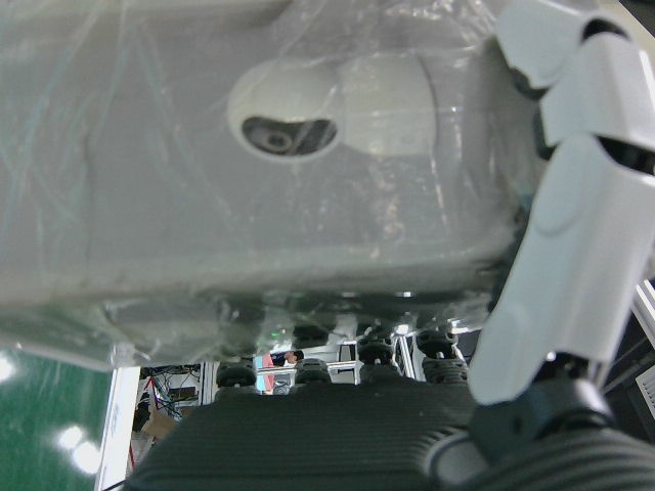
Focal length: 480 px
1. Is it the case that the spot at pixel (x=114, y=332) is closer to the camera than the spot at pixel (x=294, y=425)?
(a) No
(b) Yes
(a)
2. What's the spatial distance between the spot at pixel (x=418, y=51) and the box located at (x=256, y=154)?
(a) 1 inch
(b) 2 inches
(b)
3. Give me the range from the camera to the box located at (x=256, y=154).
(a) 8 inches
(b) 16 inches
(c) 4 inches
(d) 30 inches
(c)
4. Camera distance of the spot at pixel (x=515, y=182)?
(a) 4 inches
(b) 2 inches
(a)
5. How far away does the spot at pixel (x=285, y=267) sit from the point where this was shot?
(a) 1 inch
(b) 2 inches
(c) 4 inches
(c)
